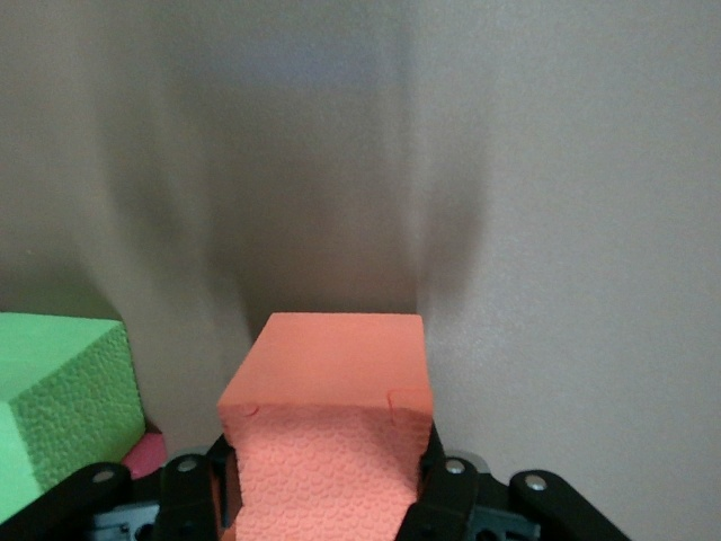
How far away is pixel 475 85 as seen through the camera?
15.1 cm

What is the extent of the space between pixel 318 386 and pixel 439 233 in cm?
7.6

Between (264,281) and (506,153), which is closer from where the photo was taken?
(506,153)

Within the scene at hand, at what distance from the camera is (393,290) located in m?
0.18

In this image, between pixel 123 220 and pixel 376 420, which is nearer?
pixel 376 420

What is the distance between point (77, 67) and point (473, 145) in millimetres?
148

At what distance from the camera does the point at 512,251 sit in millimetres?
168

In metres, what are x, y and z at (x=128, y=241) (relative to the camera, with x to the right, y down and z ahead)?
(-0.097, -0.014, 0.180)

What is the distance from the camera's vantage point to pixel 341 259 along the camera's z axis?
17.5cm

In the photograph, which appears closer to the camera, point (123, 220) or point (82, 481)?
point (82, 481)

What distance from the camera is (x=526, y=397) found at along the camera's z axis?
0.19 m

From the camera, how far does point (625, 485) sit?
7.80 inches

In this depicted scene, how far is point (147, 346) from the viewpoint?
0.20m

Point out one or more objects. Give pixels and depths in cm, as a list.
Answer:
- orange block (331,435): 12.2 cm

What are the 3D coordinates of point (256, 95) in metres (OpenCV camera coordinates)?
(-0.039, -0.065, 0.157)

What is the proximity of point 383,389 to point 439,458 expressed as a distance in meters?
0.02

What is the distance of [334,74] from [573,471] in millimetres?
198

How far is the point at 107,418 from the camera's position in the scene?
183mm
